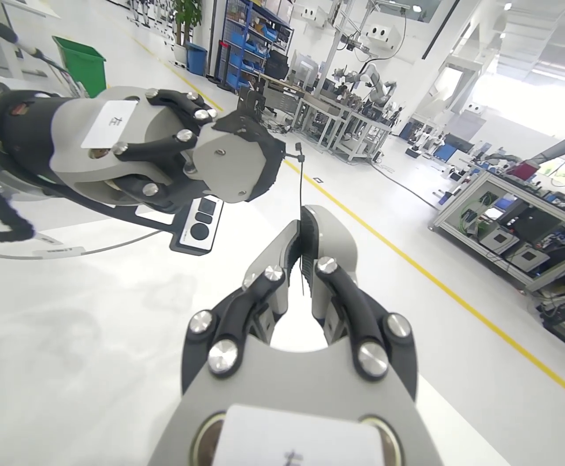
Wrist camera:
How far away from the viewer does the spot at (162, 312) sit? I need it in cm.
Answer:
About 28.5 cm.
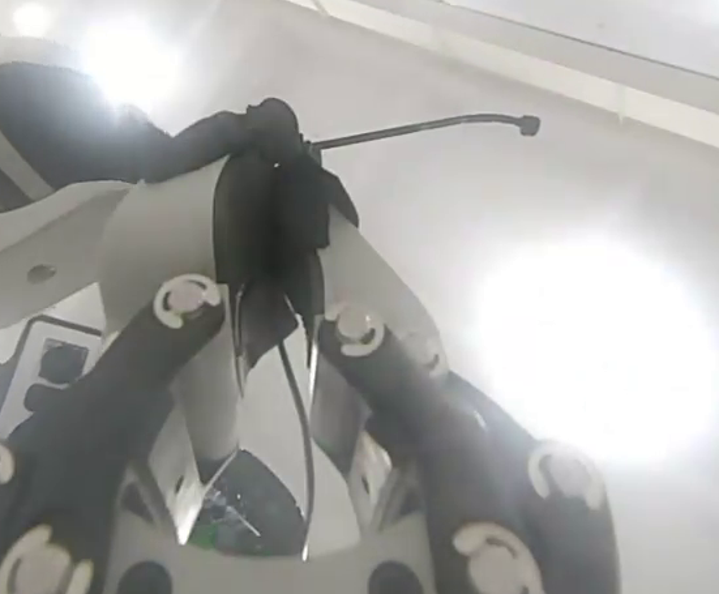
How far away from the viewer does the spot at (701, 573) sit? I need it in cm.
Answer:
About 203.5 cm.
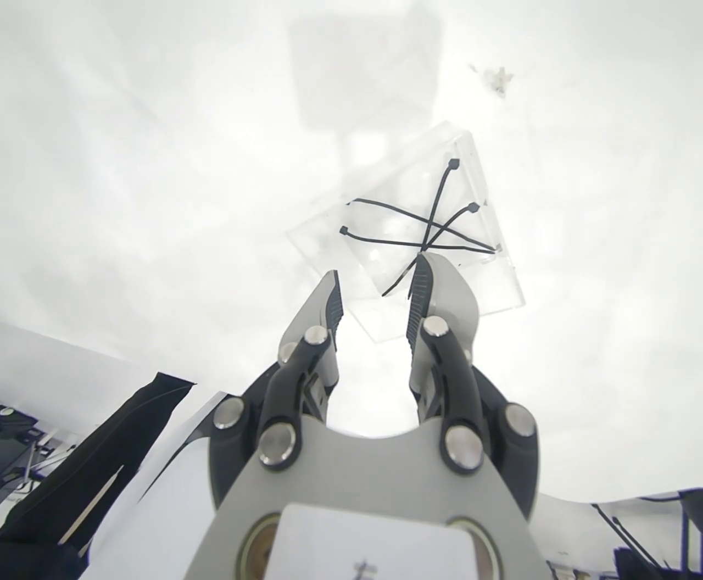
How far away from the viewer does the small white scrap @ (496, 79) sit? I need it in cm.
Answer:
About 10.8 cm.
